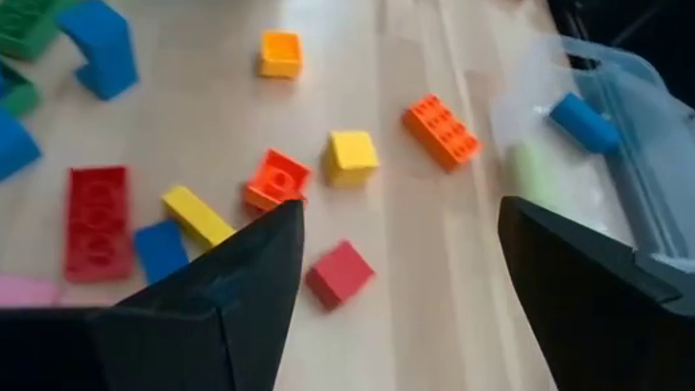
(1) Suppose the planner mirrors the frame horizontally. Which side, right or left, holds the red studded brick @ x=98, y=222?
Solution: right
(2) Would the red studded brick @ x=98, y=222 survive a crop that discards the right half of the image?
Solution: yes
(3) Picture a shutter sliding up over the image from the bottom. Which gets covered first: the red studded brick @ x=98, y=222 or the yellow cube @ x=352, y=153?
Solution: the red studded brick
(4) Scanning the photo from top to bottom, which of the red cube @ x=338, y=272 or the yellow cube @ x=352, y=153 would you reach last?
Solution: the red cube
(5) From the camera's view, which way, right or left, would the orange studded brick @ x=440, y=130 need to slide to meet the gripper?
Solution: left
(6) If a horizontal line sweeps down the photo from its top edge, which would it touch first, the red studded brick @ x=98, y=222 or the orange studded brick @ x=440, y=130?
Solution: the orange studded brick
